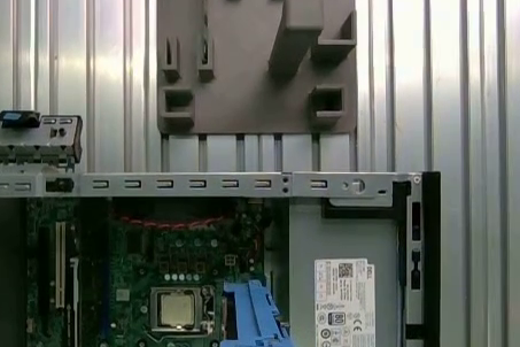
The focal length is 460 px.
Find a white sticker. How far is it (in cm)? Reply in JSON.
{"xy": [346, 280], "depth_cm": 32.0}
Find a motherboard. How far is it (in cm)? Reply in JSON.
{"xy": [129, 276], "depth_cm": 46.1}
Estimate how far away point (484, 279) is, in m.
0.479
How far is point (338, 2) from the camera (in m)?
0.471
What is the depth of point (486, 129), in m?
0.479
